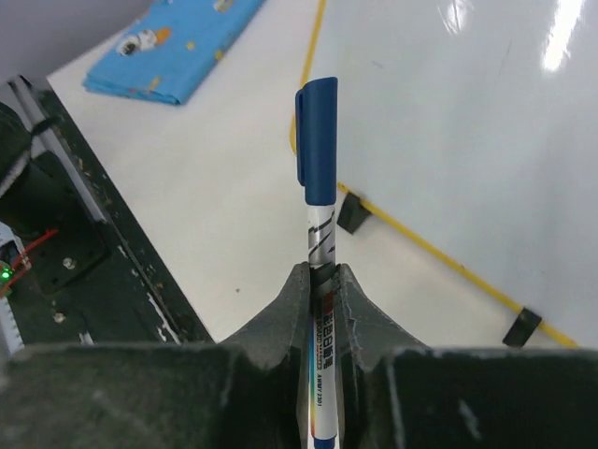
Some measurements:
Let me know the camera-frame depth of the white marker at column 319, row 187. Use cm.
around 13.4 centimeters
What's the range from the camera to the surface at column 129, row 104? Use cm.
around 53.4 centimeters
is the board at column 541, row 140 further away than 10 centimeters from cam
yes
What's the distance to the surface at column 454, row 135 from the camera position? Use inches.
around 10.4 inches
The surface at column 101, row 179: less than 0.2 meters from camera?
no
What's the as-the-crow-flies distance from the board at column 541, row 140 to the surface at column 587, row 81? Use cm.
around 3.7 centimeters
